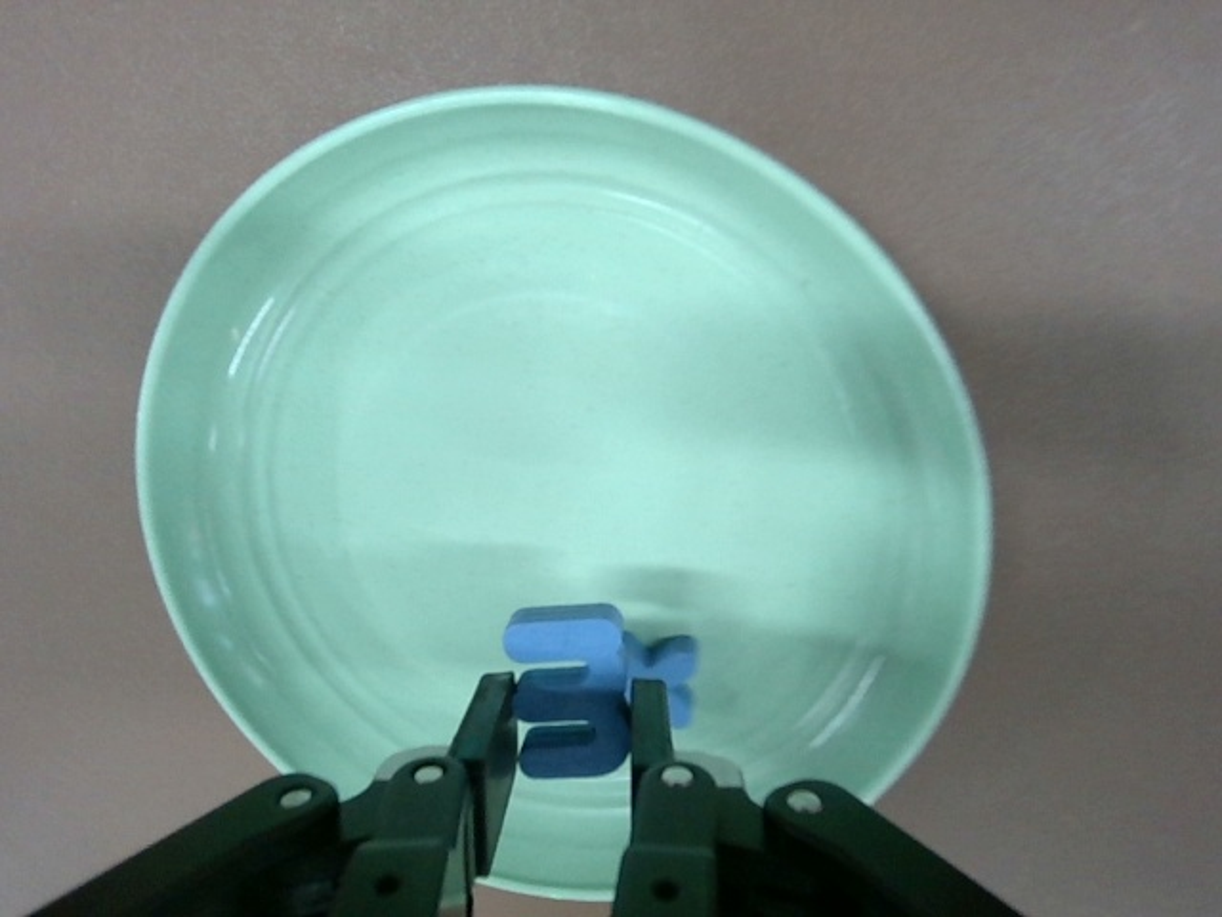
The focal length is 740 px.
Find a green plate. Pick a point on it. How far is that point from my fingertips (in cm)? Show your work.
Where the fingertips would meet: at (570, 746), depth ≈ 16.4 cm
Green plate: at (527, 344), depth ≈ 18.0 cm
Ahead = object depth − fingertip depth = 18.0 − 16.4 = 1.6 cm
Right of the fingertips ≈ -1.1 cm
Down from the fingertips ≈ -9.2 cm
Total distance = √(ahead² + right² + down²) = √(1.6² + (-1.1)² + (-9.2)²) = 9.4 cm
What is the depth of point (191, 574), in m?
0.20
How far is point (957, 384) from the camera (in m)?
0.14
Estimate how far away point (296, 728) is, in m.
0.21
